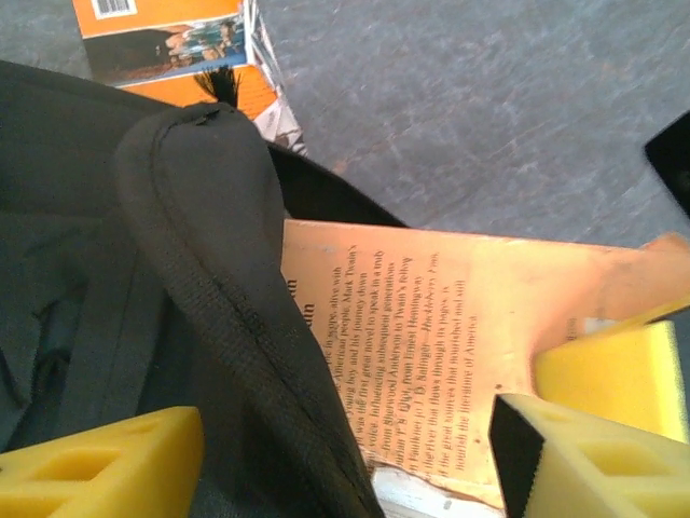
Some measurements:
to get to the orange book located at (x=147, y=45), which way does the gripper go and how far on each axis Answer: Head 0.179 m to the left, 0.081 m up and 0.351 m forward.
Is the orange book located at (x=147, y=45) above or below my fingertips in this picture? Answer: In the picture, the orange book located at (x=147, y=45) is above the fingertips.
